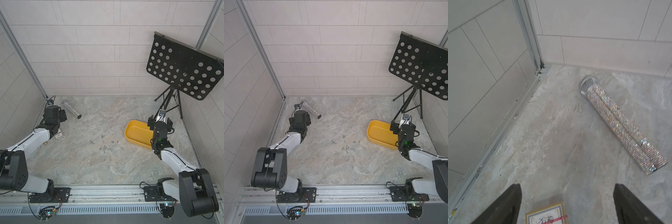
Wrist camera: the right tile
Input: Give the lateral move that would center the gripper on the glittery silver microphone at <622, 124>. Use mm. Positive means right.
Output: 94
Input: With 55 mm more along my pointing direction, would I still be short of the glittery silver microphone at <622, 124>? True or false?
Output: true
